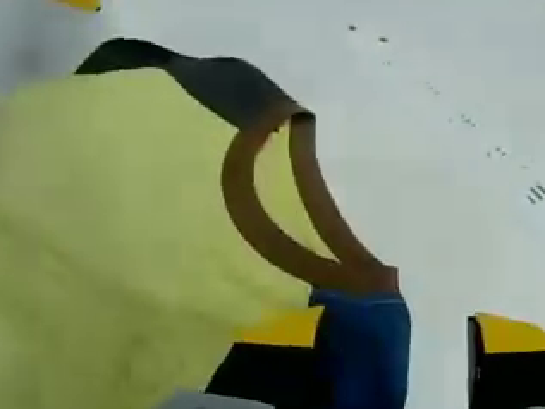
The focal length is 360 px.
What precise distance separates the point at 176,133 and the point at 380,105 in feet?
0.50

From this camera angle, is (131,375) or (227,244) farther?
(227,244)

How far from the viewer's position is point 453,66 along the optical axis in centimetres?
30.5

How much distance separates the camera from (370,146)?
9.44 inches

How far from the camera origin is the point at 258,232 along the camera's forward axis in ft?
0.64

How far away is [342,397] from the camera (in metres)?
0.15

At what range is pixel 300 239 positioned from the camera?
0.20 meters

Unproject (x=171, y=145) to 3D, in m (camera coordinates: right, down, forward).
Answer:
(-0.065, -0.034, 0.222)

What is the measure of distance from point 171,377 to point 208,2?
321mm

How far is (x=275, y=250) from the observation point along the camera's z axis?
0.19 metres

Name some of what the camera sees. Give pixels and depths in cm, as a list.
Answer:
- shirt [97, 251]: 18.4 cm
- blue sleeve [363, 363]: 15.3 cm

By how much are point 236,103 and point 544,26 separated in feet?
1.70

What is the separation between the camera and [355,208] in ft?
0.70

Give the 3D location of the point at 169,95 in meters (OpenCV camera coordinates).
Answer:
(-0.077, -0.072, 0.245)

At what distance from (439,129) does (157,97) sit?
0.21 m

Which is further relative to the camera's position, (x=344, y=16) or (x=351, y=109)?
(x=344, y=16)

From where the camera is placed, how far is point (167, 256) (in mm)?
185

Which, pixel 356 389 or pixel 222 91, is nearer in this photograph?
pixel 356 389
